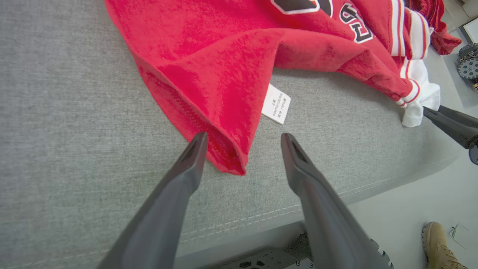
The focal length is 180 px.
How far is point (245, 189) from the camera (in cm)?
13.7
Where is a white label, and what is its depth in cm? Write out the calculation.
Position in the image: (276, 103)
Opposite edges: (271, 119), (280, 90)
Apparent size = sqrt((280 - 271)^2 + (119 - 90)^2) = 30 px
True size ≈ 2.7 cm
Distance = focal length * true size / apparent size = 180 * 2.7 / 30 = 16.2 cm
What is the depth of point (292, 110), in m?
0.160
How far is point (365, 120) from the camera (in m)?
0.201
